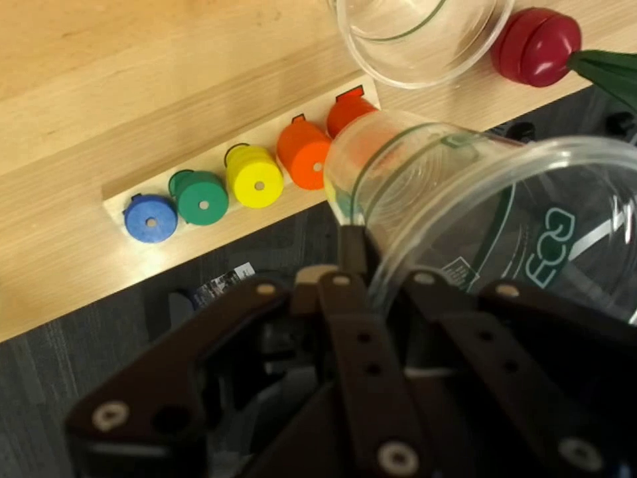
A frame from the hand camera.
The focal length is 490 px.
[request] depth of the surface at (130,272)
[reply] The depth is 37.0 cm.
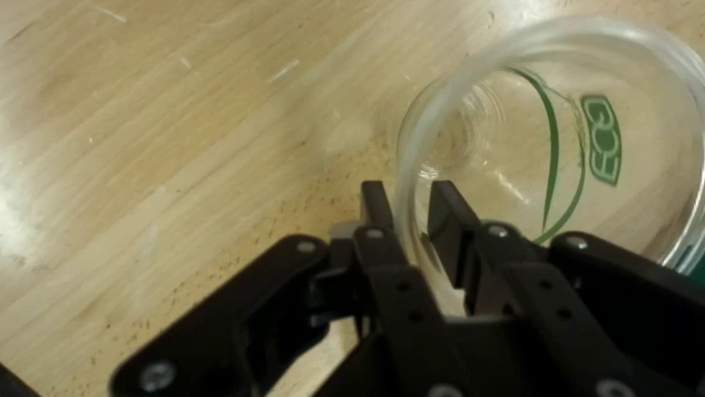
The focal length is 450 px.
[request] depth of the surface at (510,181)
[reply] The depth is 23.4 cm.
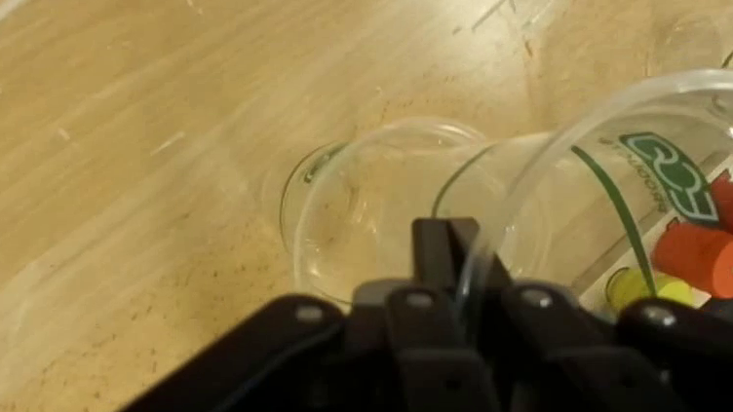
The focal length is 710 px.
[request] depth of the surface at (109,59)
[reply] The depth is 29.8 cm.
